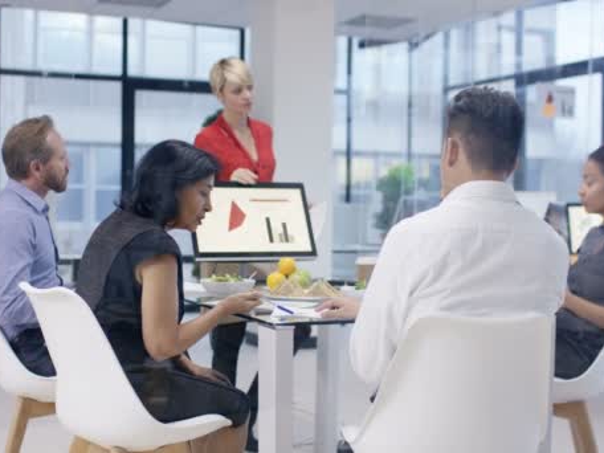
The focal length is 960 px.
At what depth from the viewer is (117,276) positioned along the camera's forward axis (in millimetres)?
2365

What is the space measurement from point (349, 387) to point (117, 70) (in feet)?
10.5

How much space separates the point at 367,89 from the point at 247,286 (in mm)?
3588

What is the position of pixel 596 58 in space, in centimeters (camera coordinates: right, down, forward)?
(76, -43, 249)

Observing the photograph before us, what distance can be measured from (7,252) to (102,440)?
0.90 metres

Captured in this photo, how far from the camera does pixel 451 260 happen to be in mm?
1879

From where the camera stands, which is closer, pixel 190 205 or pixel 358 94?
pixel 190 205

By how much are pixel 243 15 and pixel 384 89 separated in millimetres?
1297

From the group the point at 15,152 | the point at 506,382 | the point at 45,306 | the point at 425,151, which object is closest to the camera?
the point at 506,382

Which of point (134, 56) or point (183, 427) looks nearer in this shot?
point (183, 427)

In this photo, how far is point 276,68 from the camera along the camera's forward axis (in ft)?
20.9

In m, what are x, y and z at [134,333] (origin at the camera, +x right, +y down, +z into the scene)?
(-0.42, 0.27, 2.41)

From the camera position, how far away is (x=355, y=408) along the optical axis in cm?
347

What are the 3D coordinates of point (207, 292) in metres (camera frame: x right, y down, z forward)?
(-0.31, 0.22, 3.14)

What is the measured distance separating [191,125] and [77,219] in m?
1.56

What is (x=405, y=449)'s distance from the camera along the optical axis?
6.45ft

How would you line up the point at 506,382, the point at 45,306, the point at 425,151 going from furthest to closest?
the point at 425,151, the point at 45,306, the point at 506,382

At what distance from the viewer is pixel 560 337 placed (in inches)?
111

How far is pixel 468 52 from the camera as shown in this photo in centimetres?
382

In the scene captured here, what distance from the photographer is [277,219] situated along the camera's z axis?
349 centimetres

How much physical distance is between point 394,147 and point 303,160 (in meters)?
0.63

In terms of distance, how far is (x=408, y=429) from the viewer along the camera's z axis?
6.36ft
